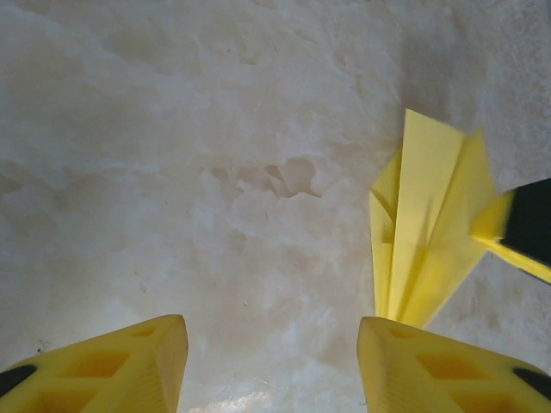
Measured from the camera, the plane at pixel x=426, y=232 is 26.5 cm away.
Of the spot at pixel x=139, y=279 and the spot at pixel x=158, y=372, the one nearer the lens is the spot at pixel x=158, y=372.
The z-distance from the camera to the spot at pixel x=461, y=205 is 26.5 cm.
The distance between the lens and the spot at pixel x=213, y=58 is 19.5 cm.
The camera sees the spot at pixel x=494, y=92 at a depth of 41.8 cm.
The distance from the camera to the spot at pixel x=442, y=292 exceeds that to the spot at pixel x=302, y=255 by 3.5 cm.
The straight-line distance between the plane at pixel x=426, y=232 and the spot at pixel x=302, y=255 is 11.5 cm.
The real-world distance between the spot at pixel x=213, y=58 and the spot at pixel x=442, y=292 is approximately 22.4 cm.
